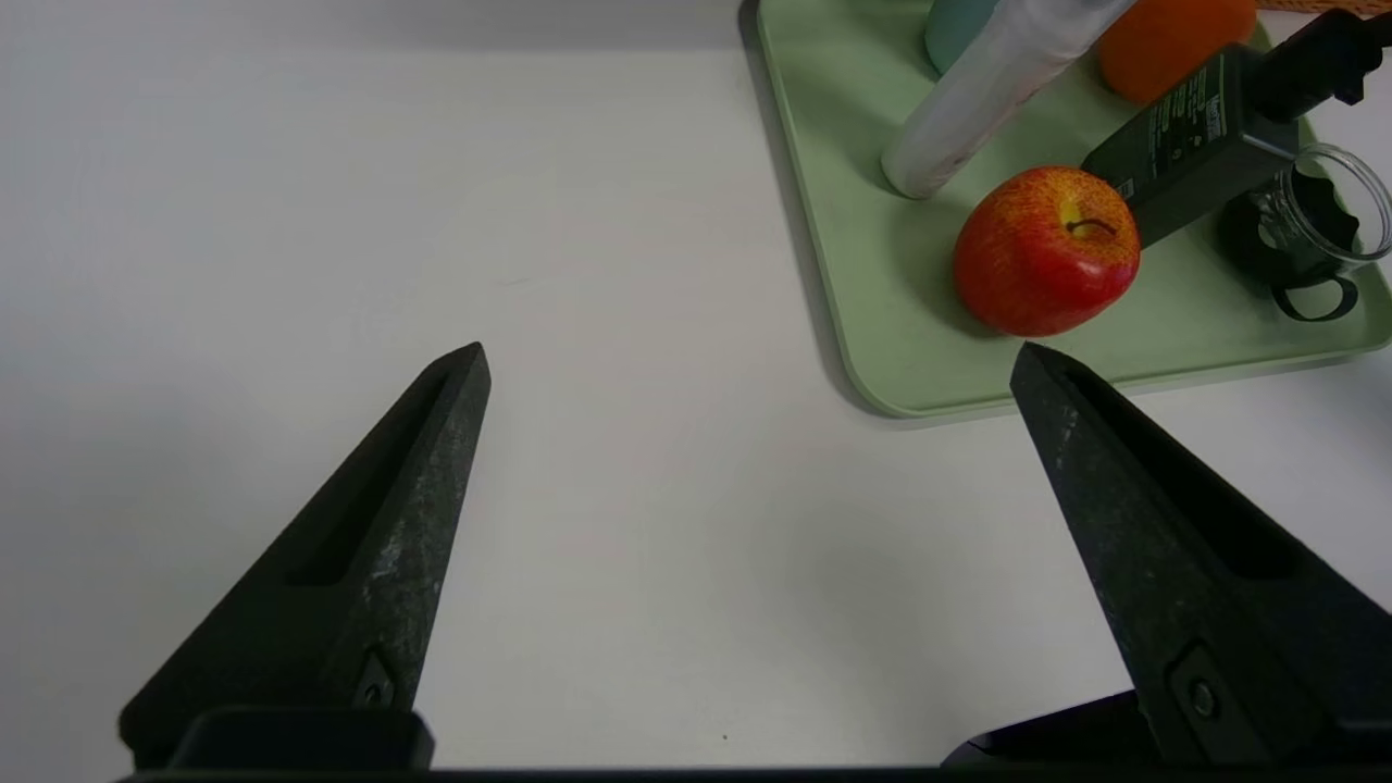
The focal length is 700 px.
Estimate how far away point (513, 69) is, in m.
0.359
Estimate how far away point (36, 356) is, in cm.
27.1
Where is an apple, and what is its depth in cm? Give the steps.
Position in the image: (1046, 257)
Edges: (1000, 186), (1089, 319)
Size in pixels = √((1089 − 1000)² + (319 − 186)²) = 160 px
Real size ≈ 7.4 cm
Distance = focal length × real size / size in pixels = 700 × 7.4 / 160 = 32.4 cm
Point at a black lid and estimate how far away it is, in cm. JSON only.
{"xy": [1317, 66], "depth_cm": 29.2}
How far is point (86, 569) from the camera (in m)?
0.253
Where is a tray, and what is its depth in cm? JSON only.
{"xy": [1196, 324], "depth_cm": 40.3}
